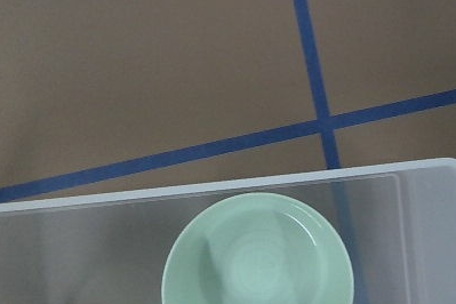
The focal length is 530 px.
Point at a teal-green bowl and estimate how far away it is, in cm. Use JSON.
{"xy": [256, 282], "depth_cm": 37.5}
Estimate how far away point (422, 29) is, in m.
0.390
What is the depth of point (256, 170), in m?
0.381
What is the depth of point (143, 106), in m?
0.378
